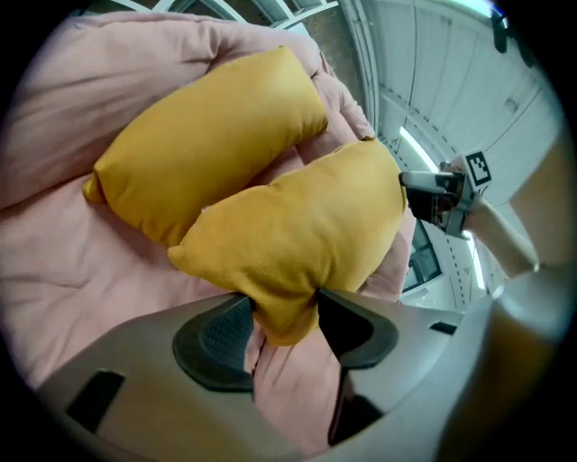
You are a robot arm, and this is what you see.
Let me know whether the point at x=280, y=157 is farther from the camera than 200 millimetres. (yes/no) yes
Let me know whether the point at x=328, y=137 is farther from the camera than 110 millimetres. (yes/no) yes
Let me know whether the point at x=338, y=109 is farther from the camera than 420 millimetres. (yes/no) no
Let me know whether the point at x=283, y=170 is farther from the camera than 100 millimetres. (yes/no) yes
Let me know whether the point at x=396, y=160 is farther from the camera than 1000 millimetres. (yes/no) yes
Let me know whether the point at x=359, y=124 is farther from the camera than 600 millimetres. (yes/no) no
